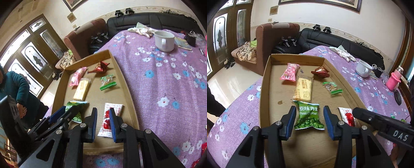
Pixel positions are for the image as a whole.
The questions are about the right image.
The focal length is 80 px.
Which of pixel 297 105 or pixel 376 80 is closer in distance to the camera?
pixel 297 105

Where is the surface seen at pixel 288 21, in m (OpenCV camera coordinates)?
(-0.527, -1.615, 1.396)

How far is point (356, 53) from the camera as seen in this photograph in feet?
3.860

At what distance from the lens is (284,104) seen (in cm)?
15.7

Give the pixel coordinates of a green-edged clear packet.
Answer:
(332, 87)

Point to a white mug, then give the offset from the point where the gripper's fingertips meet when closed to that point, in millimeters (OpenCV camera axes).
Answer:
(363,70), offset (254, -116, 183)

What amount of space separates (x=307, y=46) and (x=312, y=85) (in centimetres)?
137.1

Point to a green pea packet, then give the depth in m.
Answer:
(308, 116), 0.119 m

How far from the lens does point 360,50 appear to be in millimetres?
1138

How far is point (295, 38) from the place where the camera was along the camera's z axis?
133.7cm

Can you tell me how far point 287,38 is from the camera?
3.762 feet

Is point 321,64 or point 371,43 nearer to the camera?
point 321,64

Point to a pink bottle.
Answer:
(394, 81)

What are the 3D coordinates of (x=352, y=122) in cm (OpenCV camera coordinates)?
(9.1, 7.6, 14.1)

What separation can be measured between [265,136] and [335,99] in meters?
0.176

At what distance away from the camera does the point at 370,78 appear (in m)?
0.341

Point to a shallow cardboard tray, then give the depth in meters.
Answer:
(263, 90), 0.139 meters

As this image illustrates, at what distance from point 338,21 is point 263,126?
5.983 ft

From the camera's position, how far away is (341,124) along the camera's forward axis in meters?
0.072

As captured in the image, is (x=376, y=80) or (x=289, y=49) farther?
(x=289, y=49)

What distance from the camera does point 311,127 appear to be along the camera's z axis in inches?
5.30

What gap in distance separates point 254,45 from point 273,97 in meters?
2.026

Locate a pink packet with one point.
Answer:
[290, 72]
